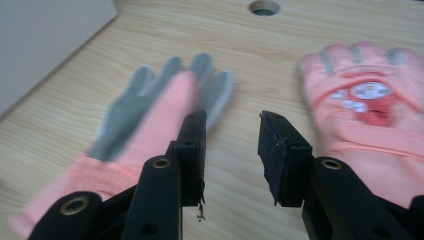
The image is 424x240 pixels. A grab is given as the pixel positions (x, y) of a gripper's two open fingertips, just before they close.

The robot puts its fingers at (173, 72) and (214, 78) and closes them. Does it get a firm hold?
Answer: No

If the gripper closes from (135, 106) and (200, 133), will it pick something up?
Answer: Yes

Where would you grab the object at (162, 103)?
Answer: [[145, 105], [195, 124]]

